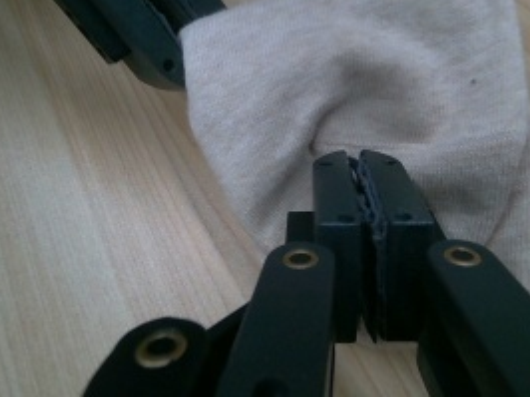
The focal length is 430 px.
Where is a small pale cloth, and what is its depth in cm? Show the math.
Position in the image: (365, 62)
Edge pixels: (208, 159), (529, 99)
Apparent size = sqrt((529 - 208)^2 + (159 - 99)^2) = 327 px
True size: about 6.6 cm
Distance = focal length * true size / apparent size = 430 * 6.6 / 327 = 8.7 cm
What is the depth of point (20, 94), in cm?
14.9
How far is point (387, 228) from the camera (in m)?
0.066
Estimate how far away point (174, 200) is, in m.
0.128
